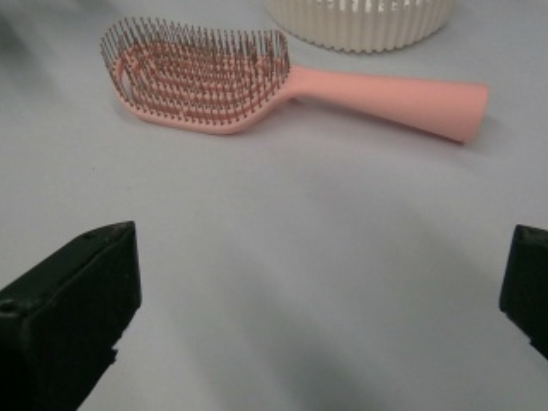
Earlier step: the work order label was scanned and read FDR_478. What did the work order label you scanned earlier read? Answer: The work order label read FDR_478.
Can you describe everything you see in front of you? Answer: A pink hairbrush with dark bristles lies on a pale, plain surface, its handle pointing to the right. Behind it is the lower part of a cream-coloured, ribbed container, cut off by the top of the view. My two dark gripper fingers show at the left and right edges.
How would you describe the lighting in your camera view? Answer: Dim and soft, with faint shadows
the handle located at x=394, y=96 further than 6 inches from cam
Format: JSON Answer: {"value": true}
Estimate the distance between the camera and the point at x=4, y=33. (in inches) Format: JSON Answer: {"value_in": 12.8}
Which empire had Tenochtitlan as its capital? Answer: Tenochtitlan was the capital of the Aztec Empire.
What distance is the brush located at x=279, y=81 from the camera at, in inches? Format: JSON Answer: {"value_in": 8.5}
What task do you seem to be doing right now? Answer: Probably reaching to pick up the hairbrush
